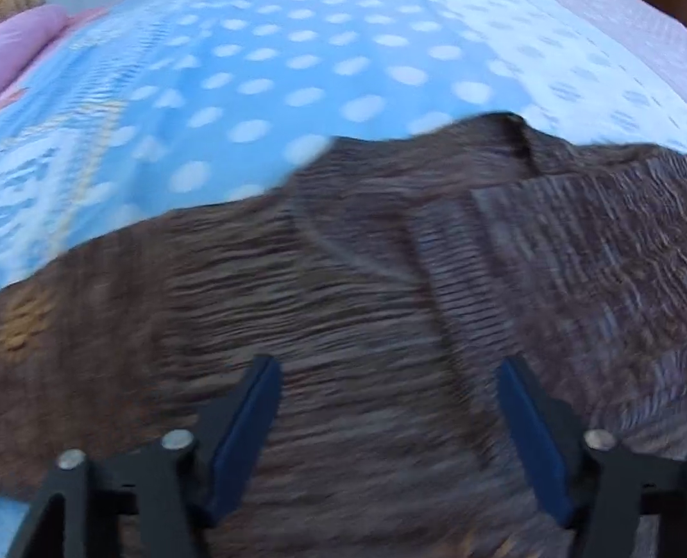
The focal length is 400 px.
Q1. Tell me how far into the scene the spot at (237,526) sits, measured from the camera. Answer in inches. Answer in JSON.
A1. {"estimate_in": 5.2}

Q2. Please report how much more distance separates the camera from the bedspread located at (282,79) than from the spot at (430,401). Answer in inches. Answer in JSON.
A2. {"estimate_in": 6.6}

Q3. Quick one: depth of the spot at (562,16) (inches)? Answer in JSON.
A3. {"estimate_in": 15.0}

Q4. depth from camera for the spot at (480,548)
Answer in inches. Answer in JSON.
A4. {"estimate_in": 4.4}

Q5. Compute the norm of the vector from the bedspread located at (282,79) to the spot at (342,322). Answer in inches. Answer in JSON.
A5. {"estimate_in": 9.9}

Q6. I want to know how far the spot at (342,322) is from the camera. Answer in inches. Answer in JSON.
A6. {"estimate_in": 6.8}

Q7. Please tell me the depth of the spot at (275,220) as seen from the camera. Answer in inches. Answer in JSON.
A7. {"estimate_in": 8.3}

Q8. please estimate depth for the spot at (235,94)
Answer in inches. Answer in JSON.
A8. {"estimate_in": 12.3}

